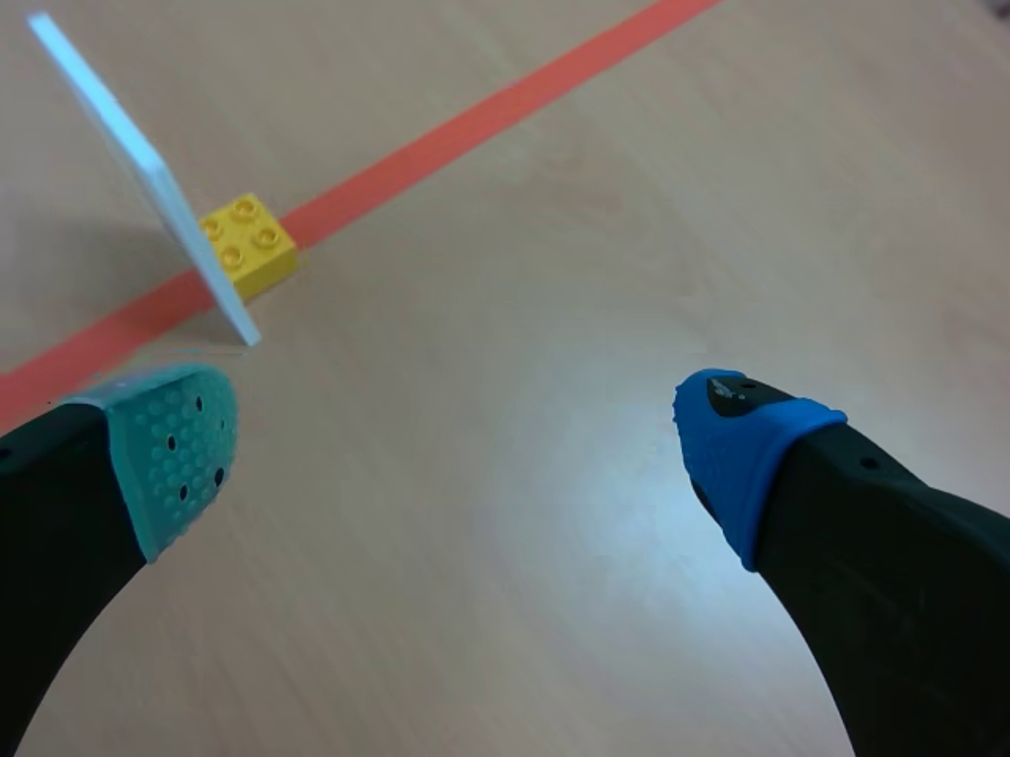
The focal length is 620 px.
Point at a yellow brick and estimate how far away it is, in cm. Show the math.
Position in the image: (246, 245)
Edges: (226, 205), (275, 283)
Apparent span = √((275 - 226)² + (283 - 205)²) = 92 px
True span ≈ 3.6 cm
Depth = focal length × true span / apparent span = 620 × 3.6 / 92 = 24.3 cm
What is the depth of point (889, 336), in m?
0.292
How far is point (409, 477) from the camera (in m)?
0.250
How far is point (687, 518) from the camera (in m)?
0.255
